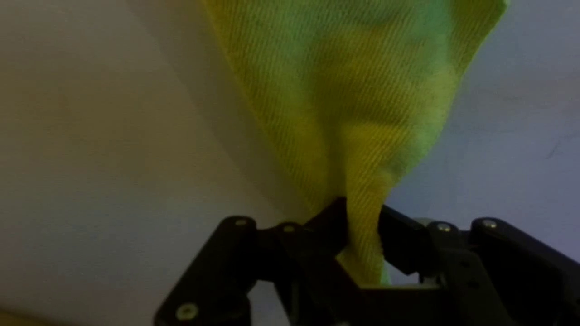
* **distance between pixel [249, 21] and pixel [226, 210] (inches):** 3.5
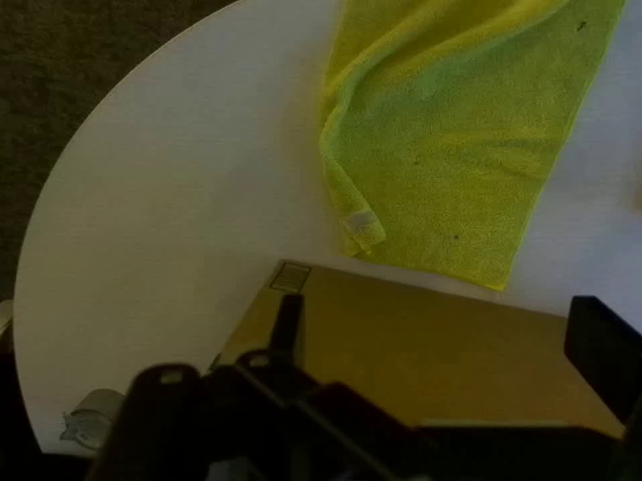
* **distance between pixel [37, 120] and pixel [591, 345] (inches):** 72.1
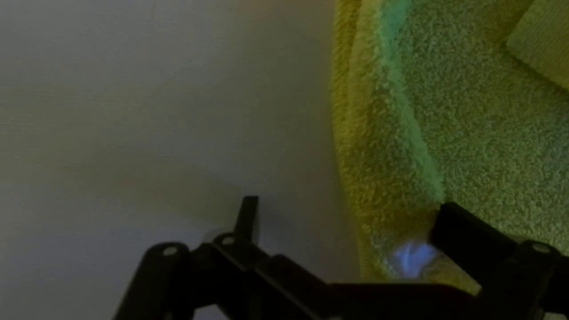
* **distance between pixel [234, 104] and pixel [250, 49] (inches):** 1.0
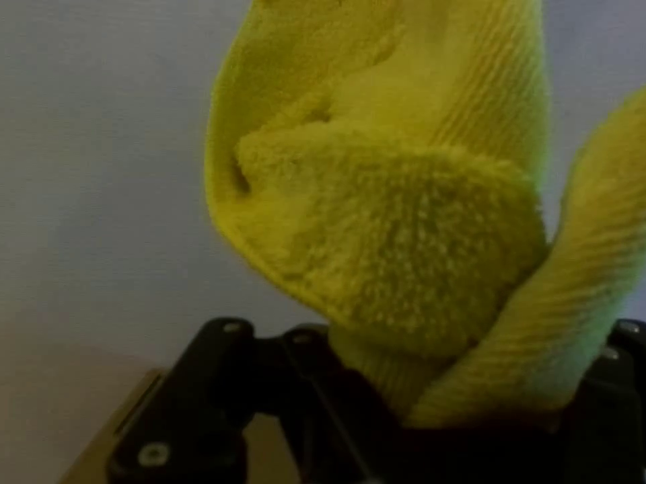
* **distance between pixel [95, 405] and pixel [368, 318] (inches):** 14.6
